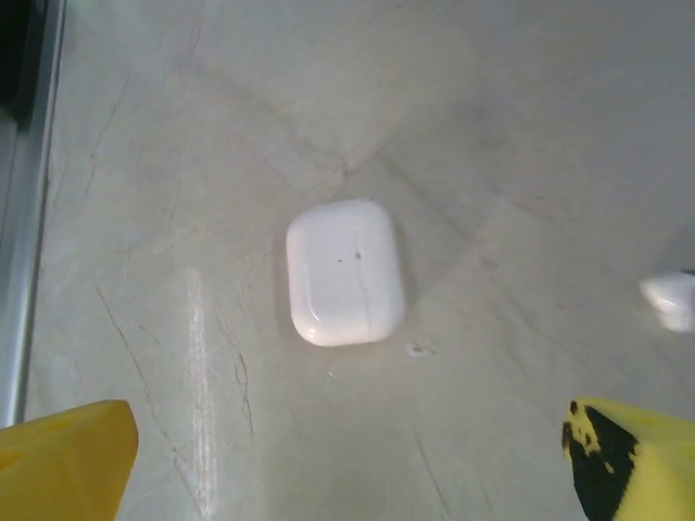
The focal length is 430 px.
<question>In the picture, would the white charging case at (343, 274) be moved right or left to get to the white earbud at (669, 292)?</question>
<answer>right</answer>
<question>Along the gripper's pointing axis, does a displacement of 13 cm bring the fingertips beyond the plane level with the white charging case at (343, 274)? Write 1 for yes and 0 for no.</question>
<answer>1</answer>
